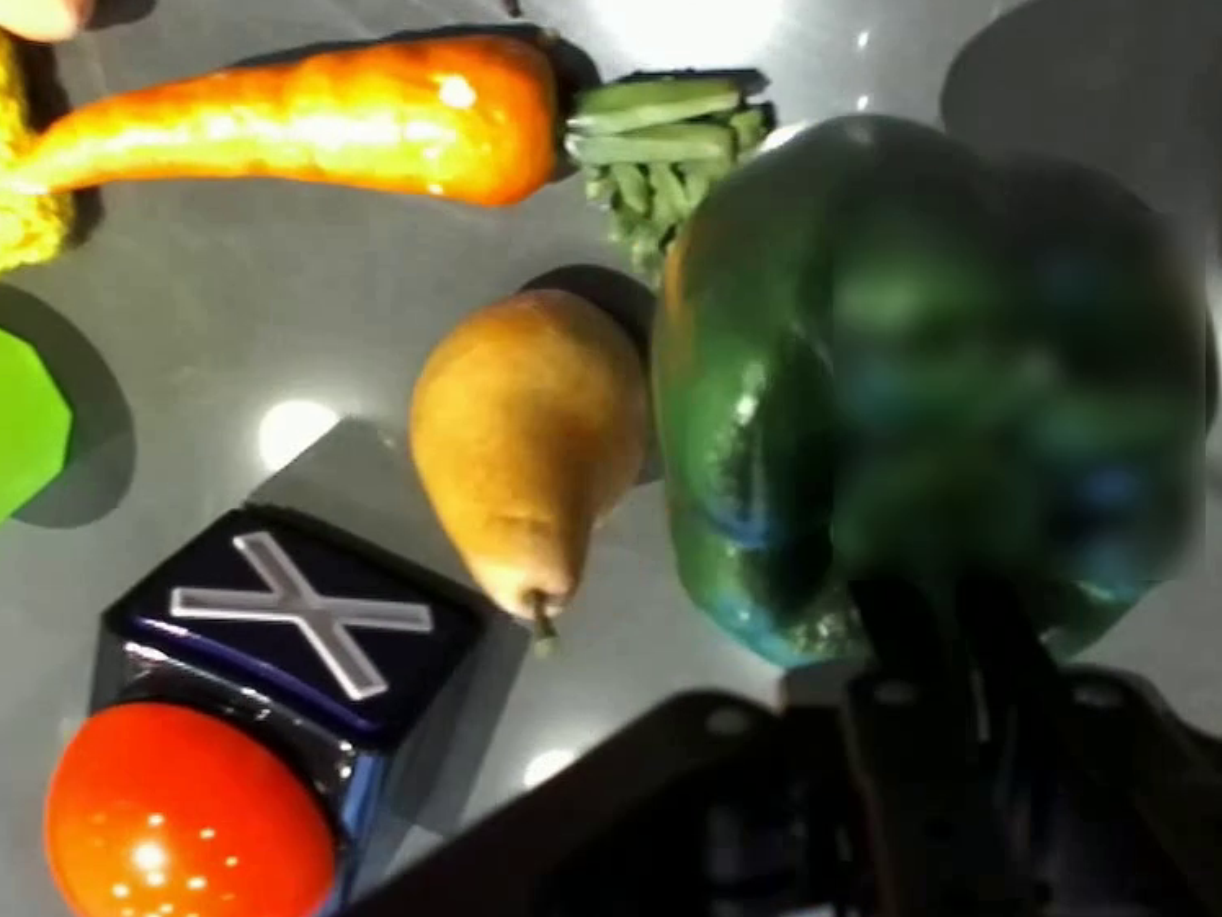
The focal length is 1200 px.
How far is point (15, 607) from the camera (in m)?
0.46
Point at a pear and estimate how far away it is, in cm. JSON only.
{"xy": [531, 409], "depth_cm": 29.3}
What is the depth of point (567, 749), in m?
0.43
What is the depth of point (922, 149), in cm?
16.1
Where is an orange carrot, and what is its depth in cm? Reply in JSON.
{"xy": [423, 115], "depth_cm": 28.9}
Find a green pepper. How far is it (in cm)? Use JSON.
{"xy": [932, 335], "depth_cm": 14.7}
